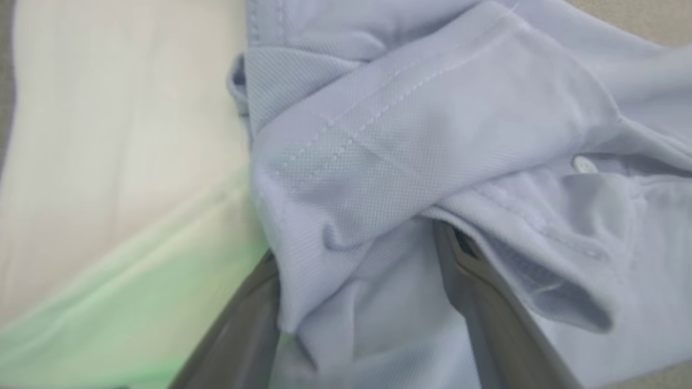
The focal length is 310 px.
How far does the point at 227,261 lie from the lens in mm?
99

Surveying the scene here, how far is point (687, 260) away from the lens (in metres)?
0.144

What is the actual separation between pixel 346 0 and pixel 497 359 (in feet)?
0.383

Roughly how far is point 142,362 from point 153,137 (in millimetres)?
68

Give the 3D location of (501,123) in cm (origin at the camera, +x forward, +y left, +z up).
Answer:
(10.4, -5.4, 2.5)

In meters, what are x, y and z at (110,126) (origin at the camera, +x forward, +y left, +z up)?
(0.098, 0.074, 0.021)

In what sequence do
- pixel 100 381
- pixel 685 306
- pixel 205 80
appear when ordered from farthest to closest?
pixel 685 306 > pixel 205 80 > pixel 100 381

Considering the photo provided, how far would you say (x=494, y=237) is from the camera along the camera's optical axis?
0.322ft

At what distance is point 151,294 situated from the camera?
9.2 centimetres

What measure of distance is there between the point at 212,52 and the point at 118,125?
39mm

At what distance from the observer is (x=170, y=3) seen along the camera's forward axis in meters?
0.111

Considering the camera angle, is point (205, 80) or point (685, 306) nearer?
point (205, 80)

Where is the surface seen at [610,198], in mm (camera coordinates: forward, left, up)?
(108, -99, -1)

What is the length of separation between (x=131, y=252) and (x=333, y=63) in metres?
0.086

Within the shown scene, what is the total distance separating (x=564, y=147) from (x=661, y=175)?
0.310 feet

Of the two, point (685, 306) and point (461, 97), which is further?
point (685, 306)

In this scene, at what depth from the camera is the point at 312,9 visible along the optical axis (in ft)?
0.347

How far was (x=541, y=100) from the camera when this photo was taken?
0.110 m

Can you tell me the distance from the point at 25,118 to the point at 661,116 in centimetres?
27.7

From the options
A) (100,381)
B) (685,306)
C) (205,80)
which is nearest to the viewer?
(100,381)

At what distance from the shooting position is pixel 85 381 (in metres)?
0.085

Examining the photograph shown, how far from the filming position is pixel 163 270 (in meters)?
0.094

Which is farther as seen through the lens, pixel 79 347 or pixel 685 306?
pixel 685 306
